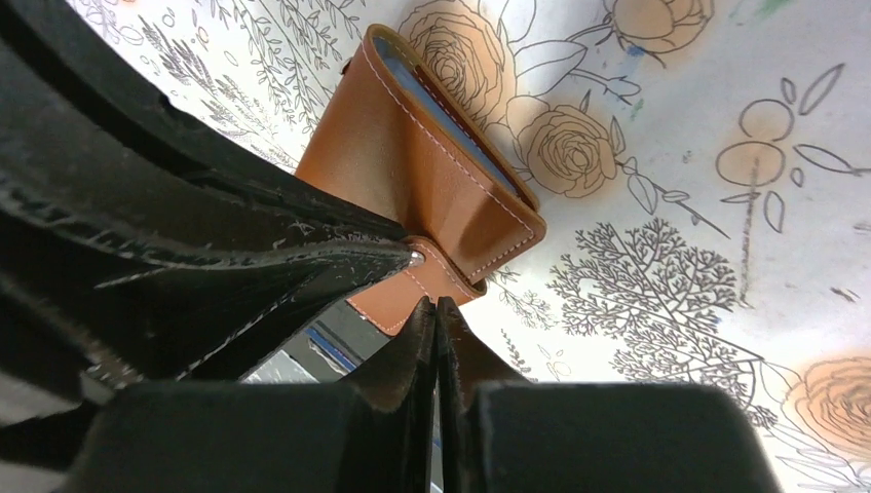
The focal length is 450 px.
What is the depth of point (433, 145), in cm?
12.6
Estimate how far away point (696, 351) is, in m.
0.135
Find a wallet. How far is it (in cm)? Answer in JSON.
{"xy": [401, 156], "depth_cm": 13.5}
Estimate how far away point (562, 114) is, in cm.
11.7
